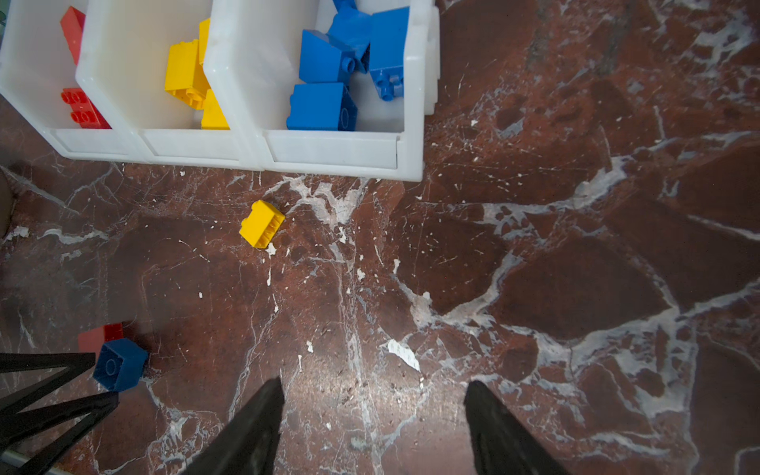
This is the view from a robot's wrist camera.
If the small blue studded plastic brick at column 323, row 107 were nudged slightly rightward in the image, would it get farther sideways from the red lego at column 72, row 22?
yes
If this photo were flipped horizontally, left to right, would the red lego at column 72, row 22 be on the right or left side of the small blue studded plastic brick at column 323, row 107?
right
